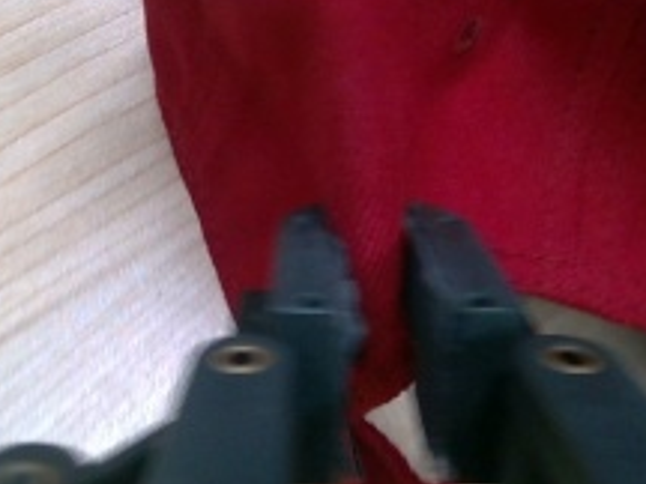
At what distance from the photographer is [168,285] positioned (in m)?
0.130

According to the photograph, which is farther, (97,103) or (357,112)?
(97,103)

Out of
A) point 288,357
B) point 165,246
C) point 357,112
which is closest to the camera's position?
point 288,357

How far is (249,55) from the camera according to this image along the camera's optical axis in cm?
9.9

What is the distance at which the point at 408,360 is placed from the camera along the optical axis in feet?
0.306

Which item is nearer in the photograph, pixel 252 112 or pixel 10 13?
pixel 252 112

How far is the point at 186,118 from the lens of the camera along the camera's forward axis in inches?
5.01

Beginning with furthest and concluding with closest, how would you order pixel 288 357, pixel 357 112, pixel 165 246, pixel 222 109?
pixel 165 246 → pixel 222 109 → pixel 357 112 → pixel 288 357

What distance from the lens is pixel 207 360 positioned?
0.225ft

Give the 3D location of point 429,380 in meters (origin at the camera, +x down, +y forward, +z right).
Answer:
(0.017, 0.081, 0.013)

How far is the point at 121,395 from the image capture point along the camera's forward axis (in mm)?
120

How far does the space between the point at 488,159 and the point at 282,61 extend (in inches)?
2.35

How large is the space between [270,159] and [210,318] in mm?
40

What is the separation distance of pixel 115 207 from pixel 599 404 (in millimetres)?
104

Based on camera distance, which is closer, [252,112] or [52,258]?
[252,112]

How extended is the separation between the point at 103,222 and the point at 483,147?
0.082 metres

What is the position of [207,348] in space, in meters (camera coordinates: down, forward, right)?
(0.011, 0.070, -0.013)

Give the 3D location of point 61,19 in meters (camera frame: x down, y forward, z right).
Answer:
(-0.054, 0.154, -0.064)

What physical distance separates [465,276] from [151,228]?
0.253ft

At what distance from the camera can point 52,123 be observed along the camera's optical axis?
0.141 metres

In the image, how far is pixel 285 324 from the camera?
7.4 cm

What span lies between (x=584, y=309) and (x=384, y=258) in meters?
0.051

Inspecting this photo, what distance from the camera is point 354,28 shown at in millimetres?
88
